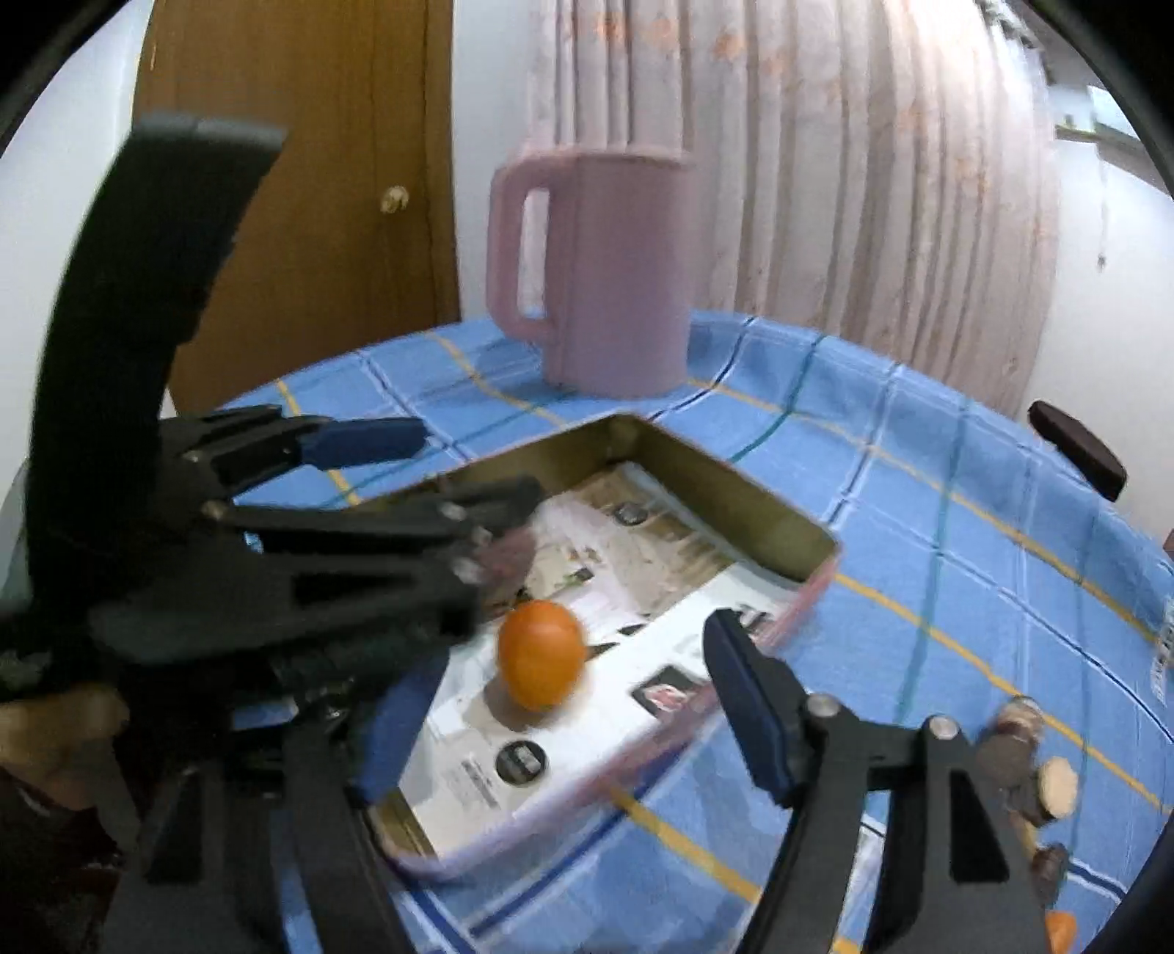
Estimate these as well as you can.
If each object's y is its pixel distance from the top edge of the image, which is farther from zero, the orange located at (x=541, y=665) or the door located at (x=309, y=184)?
The orange
Switching this landscape shot to portrait by rotating it 90 degrees to the left, is the orange located at (x=541, y=665) below or above the door located at (x=309, y=184)?
Above
Which of the two gets the smaller horizontal pixel coordinate, the purple fruit located at (x=514, y=551) or the door located at (x=309, y=184)?
The door
Sorting objects by depth in ascending order, with depth measured from the camera, which comes first, the purple fruit located at (x=514, y=551) or the door located at (x=309, y=184)?
The purple fruit
